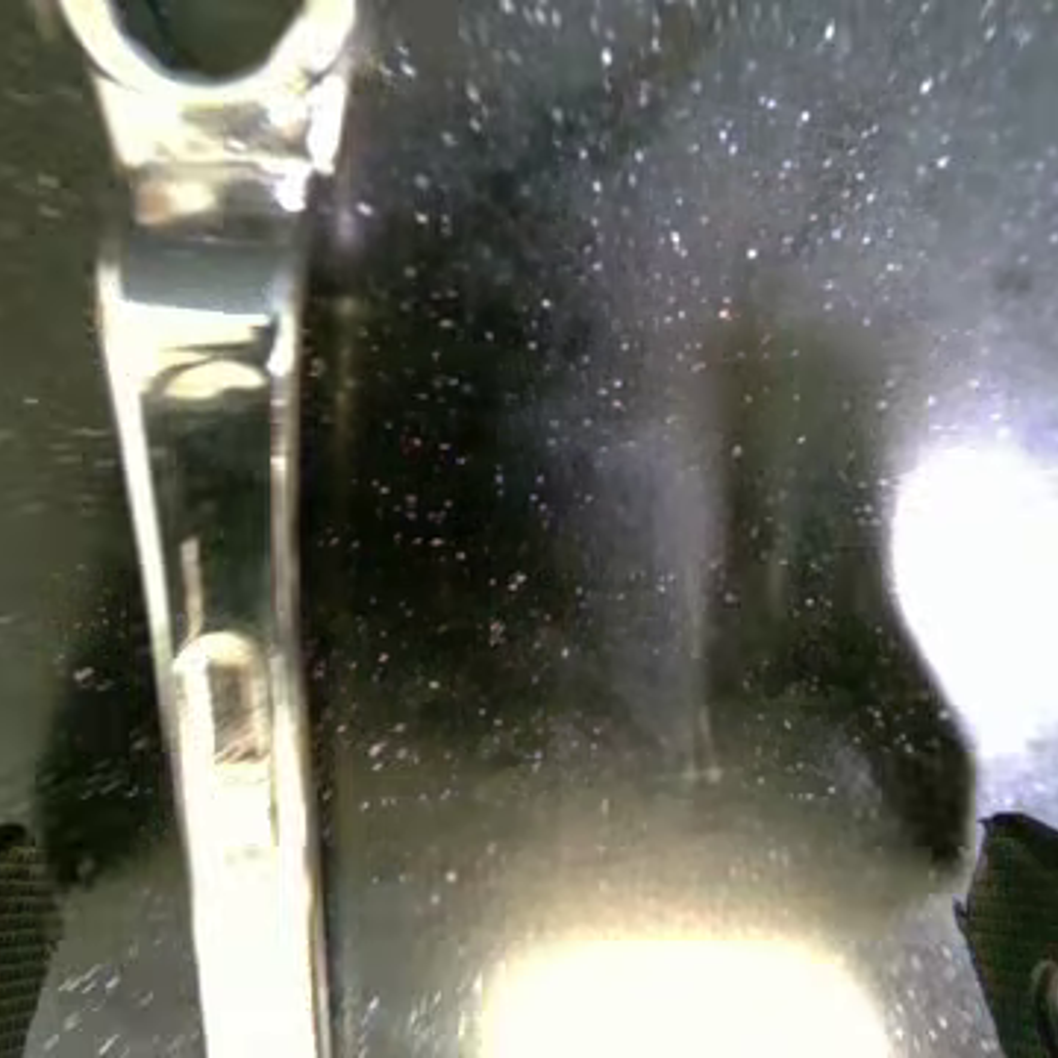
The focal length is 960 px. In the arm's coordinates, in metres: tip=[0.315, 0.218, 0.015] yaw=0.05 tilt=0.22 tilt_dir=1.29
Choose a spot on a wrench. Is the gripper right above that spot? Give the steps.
Wrench: at (227, 589)
Going straight down, the gripper lands at: (487, 839)
Gap right in the image ≈ -0.026 m
Gap up in the image ≈ 0.030 m
Image right, in the arm's axes = (cos(yaw), sin(yaw)) = (cos(0.05), sin(0.05)) = (0.999, 0.050)
Image up, in the arm's axes = (-sin(yaw), cos(yaw)) = (-0.050, 0.999)
Move = gap right × image right + gap up × image up = -0.026 × (0.999, 0.050) + 0.030 × (-0.050, 0.999) = (-0.027, 0.029) m
Target = tip + move = (0.315, 0.218) + (-0.027, 0.029) = (0.288, 0.247) m
Length of the move = √((-0.027)² + 0.029²) = 0.040 m
Lined up (within 0.02 m)? 0.040 ≥ 0.02, so no
